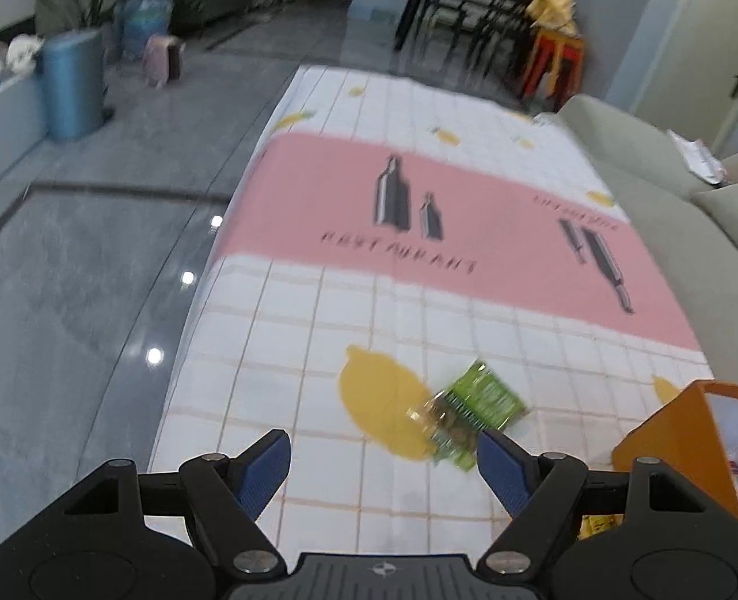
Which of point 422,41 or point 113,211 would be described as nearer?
point 113,211

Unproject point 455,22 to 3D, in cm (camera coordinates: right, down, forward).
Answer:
(79.2, -269.8, 347.5)

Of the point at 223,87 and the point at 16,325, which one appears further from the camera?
the point at 223,87

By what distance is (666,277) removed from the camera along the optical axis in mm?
550

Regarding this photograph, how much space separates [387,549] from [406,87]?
2.809 feet

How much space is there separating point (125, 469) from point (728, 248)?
1.081 metres

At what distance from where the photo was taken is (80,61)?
41.01 inches

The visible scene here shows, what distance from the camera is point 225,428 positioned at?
0.267m

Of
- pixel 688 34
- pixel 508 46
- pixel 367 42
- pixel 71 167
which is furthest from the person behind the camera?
pixel 508 46

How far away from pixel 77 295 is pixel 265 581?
37.52 inches

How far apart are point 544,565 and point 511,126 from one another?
0.895 m

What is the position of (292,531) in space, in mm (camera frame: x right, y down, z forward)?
(-47, 137, 228)

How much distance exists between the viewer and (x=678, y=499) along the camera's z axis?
0.065 m

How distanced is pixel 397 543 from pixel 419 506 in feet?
0.098

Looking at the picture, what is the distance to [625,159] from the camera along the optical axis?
2.925 ft

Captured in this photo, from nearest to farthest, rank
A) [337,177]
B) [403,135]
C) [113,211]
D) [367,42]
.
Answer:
[337,177]
[403,135]
[113,211]
[367,42]

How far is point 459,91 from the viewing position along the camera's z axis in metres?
2.295

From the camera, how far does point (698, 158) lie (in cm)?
96.9

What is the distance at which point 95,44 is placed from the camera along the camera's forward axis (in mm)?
1064

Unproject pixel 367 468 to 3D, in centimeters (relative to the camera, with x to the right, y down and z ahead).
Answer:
(-0.1, 11.0, 26.7)

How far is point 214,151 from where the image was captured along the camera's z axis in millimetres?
1258

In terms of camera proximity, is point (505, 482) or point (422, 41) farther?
point (422, 41)

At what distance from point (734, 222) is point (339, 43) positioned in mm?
2641
